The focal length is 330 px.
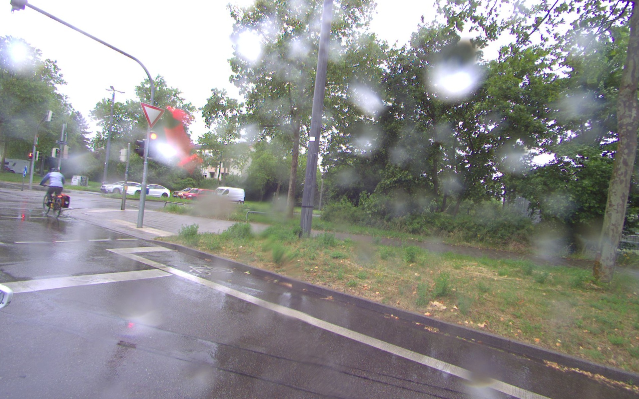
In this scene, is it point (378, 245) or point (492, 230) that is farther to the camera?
point (492, 230)

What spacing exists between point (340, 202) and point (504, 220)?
13233 mm

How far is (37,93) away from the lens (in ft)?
123

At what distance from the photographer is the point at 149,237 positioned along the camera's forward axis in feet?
31.5

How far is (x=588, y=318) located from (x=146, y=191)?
34548 millimetres

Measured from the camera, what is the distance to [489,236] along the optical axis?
44.5ft

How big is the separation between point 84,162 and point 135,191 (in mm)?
50384

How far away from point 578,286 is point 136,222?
43.9 ft

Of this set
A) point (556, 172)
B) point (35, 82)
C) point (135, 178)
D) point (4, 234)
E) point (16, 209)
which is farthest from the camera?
point (135, 178)

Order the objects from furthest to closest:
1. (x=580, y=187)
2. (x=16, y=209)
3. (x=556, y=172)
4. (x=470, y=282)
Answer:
(x=556, y=172) > (x=580, y=187) > (x=16, y=209) > (x=470, y=282)

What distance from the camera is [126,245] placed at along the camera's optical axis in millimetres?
7887

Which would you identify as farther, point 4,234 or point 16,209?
point 16,209

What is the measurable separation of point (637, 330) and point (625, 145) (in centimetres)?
339

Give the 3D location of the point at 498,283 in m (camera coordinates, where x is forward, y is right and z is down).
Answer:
(6.65, 3.59, 1.46)

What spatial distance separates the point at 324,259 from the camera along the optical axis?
7.71 m

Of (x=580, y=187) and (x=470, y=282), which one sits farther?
(x=580, y=187)

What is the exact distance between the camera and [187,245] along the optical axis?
27.7 ft

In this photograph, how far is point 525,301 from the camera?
5.72 m

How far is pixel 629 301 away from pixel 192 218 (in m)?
15.1

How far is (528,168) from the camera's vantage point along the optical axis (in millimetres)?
14128

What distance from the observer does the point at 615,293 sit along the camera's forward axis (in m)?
6.30

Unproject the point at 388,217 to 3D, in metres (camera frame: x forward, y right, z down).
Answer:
(17.55, 3.59, 0.47)

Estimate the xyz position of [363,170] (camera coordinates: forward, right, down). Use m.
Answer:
(31.24, 4.05, -3.45)
